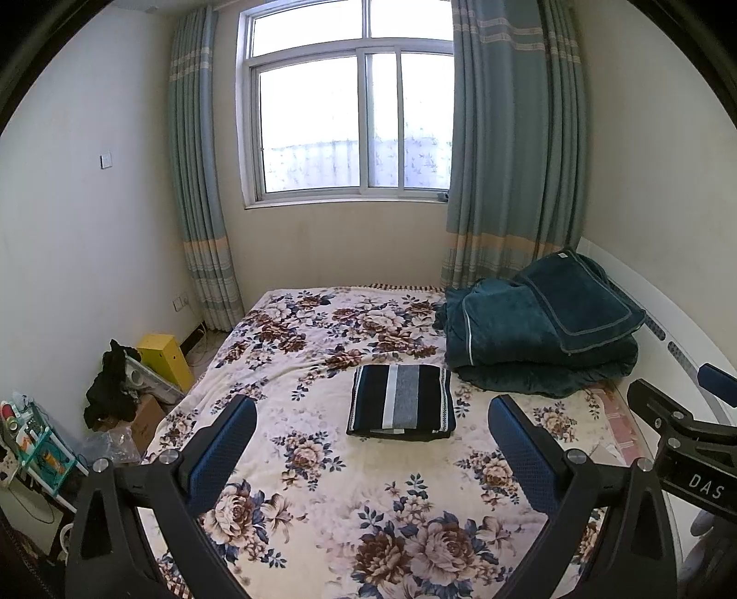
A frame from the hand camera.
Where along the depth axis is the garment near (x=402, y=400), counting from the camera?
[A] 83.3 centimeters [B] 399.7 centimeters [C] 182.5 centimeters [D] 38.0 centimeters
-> [A] 83.3 centimeters
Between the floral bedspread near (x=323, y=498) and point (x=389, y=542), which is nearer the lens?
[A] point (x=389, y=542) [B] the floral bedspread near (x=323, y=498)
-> [A] point (x=389, y=542)
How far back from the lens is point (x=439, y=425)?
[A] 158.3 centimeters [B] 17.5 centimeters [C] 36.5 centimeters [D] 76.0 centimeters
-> [D] 76.0 centimeters
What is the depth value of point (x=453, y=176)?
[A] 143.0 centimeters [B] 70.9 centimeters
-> [A] 143.0 centimeters
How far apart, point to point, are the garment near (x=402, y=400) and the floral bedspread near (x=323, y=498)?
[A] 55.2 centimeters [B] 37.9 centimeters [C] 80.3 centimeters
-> [B] 37.9 centimeters
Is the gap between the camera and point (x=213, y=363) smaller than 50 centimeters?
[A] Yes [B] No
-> [B] No
